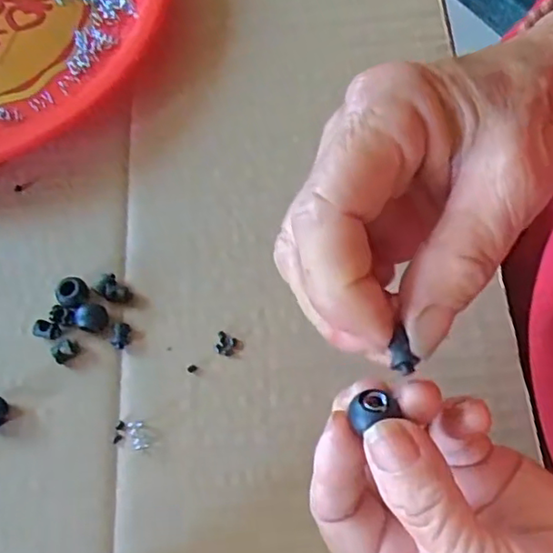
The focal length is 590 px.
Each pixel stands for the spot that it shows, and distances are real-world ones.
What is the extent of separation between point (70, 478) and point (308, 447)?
11.1cm

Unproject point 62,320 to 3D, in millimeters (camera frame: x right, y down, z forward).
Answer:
(-106, 22, 293)

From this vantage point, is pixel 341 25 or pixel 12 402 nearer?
pixel 12 402

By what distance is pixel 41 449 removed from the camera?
27.8 centimetres

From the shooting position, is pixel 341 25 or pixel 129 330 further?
pixel 341 25

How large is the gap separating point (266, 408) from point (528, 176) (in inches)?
6.51

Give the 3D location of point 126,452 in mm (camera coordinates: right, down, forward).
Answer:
(-70, 82, 276)

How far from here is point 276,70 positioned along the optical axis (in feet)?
1.147

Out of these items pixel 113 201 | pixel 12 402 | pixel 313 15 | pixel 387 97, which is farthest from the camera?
pixel 313 15

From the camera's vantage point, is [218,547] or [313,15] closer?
[218,547]

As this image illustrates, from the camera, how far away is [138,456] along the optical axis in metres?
0.274

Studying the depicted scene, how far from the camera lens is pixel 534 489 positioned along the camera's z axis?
212 mm

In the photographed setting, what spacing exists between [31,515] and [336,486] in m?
0.153

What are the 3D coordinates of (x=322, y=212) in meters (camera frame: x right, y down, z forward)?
(0.012, -0.017, 0.154)

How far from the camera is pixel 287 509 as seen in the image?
0.262 meters

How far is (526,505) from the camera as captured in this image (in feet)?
0.687

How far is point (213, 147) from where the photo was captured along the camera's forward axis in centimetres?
33.6

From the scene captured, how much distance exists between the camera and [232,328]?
0.294 meters

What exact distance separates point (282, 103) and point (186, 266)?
0.116m

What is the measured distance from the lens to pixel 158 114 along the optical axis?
33.8cm

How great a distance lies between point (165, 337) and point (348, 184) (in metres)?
0.166

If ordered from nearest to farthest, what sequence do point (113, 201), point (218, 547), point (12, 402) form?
point (218, 547)
point (12, 402)
point (113, 201)
